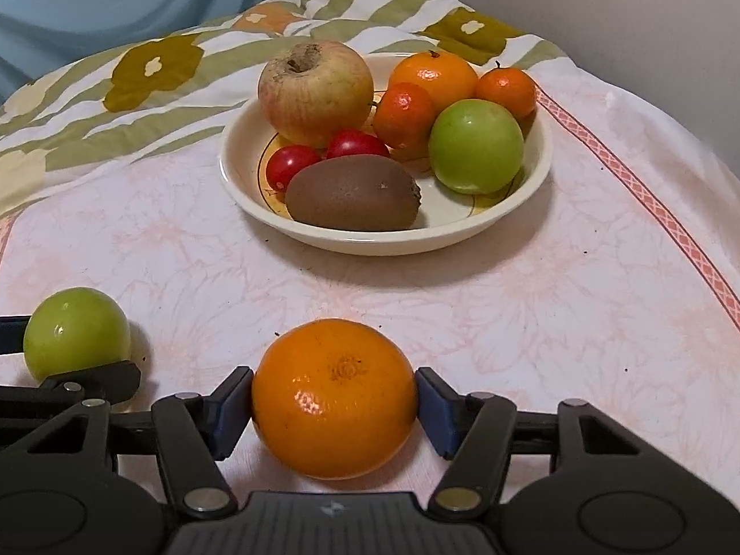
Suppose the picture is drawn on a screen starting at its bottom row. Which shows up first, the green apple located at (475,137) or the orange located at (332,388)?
The orange.

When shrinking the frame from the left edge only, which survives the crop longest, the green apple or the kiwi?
The green apple.

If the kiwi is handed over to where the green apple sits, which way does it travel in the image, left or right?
Right.

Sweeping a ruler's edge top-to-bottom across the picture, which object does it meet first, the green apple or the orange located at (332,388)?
The green apple.

